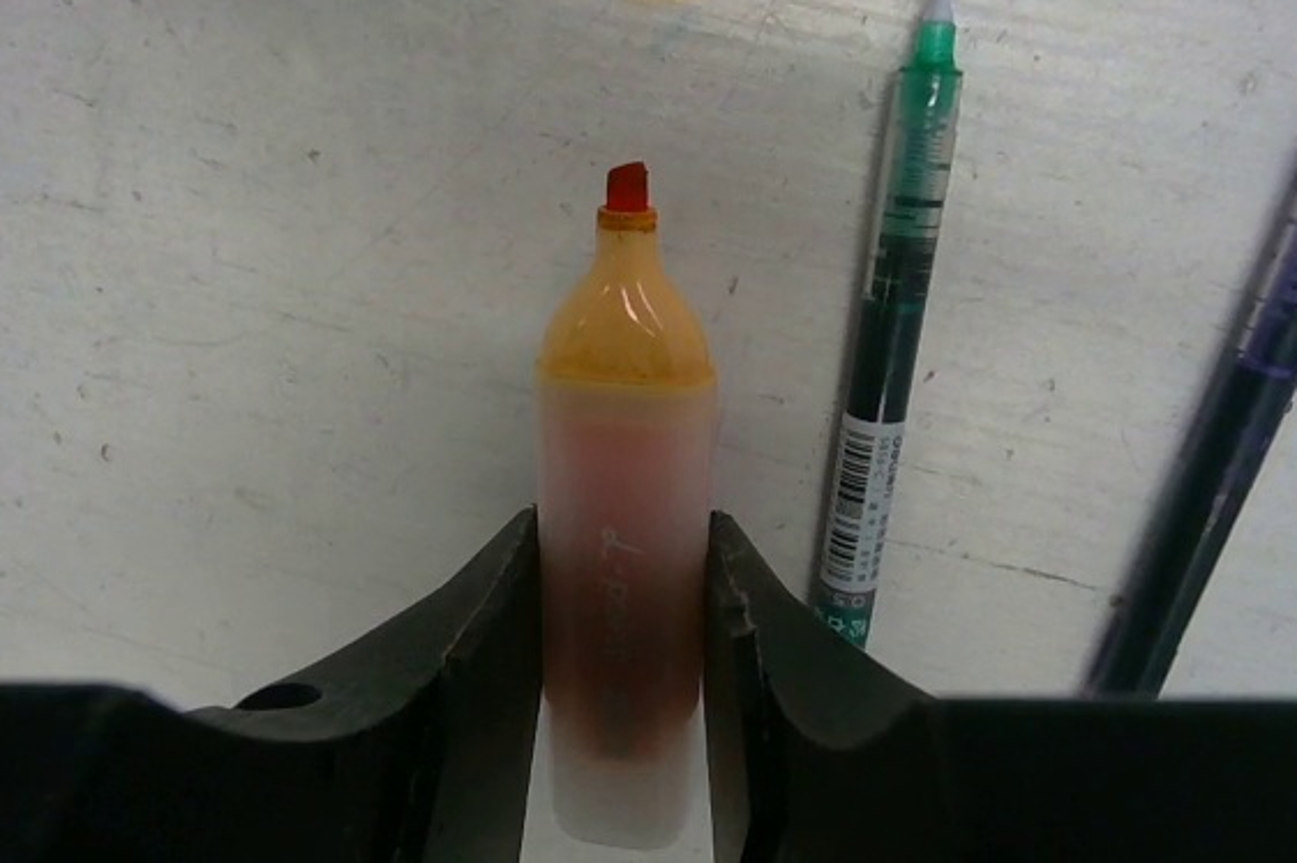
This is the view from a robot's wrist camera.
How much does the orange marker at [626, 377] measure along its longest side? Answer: The longest measurement of the orange marker at [626, 377] is around 10.7 cm.
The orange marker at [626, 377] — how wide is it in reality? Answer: The orange marker at [626, 377] measures 2.5 cm across.
